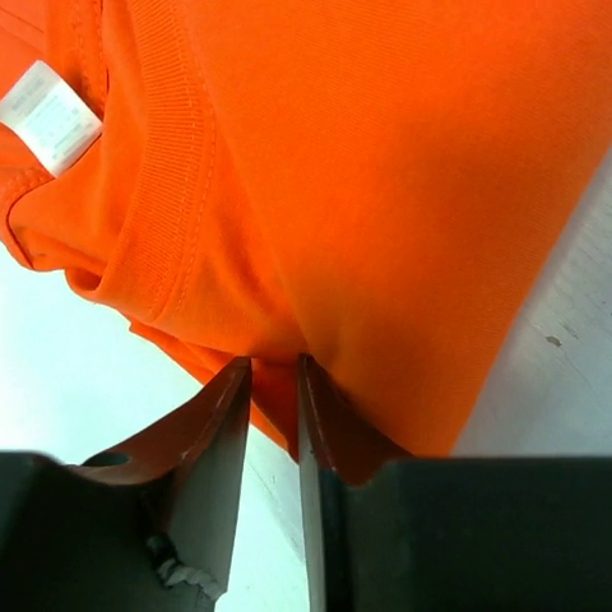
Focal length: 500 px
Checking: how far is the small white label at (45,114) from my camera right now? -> 0.171 metres
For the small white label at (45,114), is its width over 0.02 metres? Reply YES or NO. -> YES
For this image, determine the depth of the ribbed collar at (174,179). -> 0.137 metres
